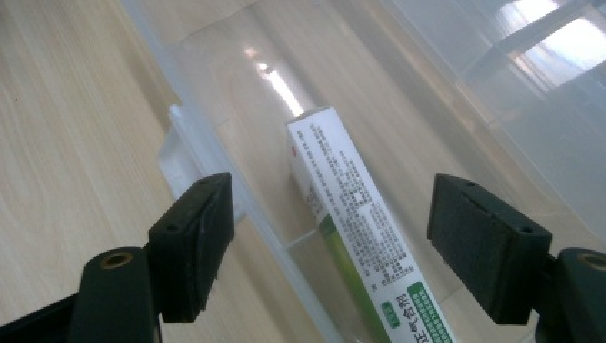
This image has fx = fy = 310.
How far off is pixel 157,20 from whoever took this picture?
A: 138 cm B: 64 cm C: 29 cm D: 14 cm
C: 29 cm
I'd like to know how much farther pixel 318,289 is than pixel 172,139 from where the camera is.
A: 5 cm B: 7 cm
A: 5 cm
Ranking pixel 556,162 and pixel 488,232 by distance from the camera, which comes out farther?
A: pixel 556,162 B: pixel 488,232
A: pixel 556,162
